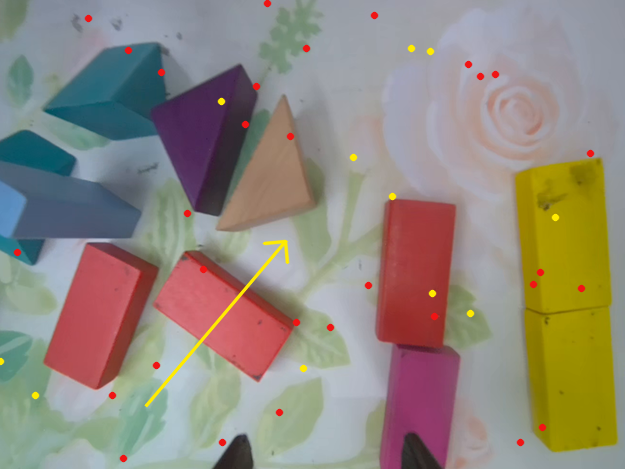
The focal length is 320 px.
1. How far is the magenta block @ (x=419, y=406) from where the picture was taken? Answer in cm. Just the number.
14.1
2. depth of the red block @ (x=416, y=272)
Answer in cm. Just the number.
14.1
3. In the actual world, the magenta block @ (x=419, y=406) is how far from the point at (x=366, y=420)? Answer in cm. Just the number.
3.2
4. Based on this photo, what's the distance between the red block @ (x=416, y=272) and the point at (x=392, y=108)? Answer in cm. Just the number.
7.3
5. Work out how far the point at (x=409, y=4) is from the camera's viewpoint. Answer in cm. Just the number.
15.7
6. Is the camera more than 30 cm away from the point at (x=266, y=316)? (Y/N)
N
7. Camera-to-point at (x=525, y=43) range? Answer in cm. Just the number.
15.3
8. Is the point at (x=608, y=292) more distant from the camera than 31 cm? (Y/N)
N
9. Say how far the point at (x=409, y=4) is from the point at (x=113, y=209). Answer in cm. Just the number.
16.2
